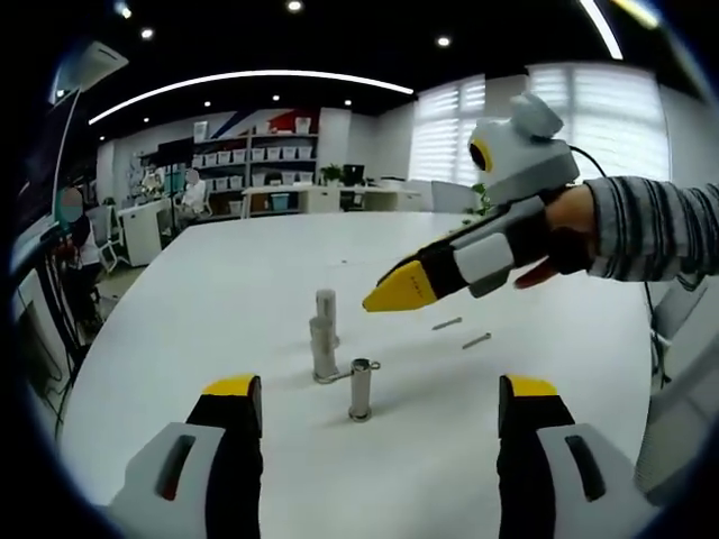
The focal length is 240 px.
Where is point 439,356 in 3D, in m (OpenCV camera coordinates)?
(0.073, 0.092, 0.250)

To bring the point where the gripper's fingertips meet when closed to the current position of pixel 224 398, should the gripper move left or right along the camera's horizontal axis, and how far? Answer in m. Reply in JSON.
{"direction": "left", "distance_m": 0.063}

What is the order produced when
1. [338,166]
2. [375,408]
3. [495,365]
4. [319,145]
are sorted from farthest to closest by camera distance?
[319,145] > [338,166] > [495,365] > [375,408]

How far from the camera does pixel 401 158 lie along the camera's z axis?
4.450 meters

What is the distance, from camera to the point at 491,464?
125mm

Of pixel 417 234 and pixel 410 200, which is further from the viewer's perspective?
pixel 410 200

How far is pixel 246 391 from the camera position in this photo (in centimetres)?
8.0

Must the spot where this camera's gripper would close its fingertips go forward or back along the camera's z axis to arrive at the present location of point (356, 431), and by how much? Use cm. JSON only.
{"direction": "forward", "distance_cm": 4.4}

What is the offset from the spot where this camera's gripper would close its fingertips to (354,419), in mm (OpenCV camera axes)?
(-20, 61, 55)

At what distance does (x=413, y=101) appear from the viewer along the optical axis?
12.445 ft

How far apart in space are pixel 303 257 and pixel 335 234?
0.227 m

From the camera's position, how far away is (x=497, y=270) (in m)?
0.123

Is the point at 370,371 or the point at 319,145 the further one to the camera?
the point at 319,145

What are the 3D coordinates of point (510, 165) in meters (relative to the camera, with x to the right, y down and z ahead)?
(0.084, -0.067, 0.118)

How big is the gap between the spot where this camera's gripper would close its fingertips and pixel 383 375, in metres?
0.113

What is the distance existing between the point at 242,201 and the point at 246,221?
4416 millimetres

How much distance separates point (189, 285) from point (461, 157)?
3626mm

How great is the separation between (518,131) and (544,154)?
0.022 meters

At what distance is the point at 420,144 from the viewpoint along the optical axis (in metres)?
3.851

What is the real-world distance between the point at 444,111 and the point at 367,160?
2.511 m

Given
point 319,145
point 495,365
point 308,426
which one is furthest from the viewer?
point 319,145

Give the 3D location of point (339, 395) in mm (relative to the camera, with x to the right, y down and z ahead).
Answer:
(-31, 108, 192)

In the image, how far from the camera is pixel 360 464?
132 millimetres

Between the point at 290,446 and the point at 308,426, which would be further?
the point at 308,426

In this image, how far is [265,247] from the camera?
553 mm

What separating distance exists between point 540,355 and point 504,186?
23.7 centimetres

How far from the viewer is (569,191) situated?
0.109 metres
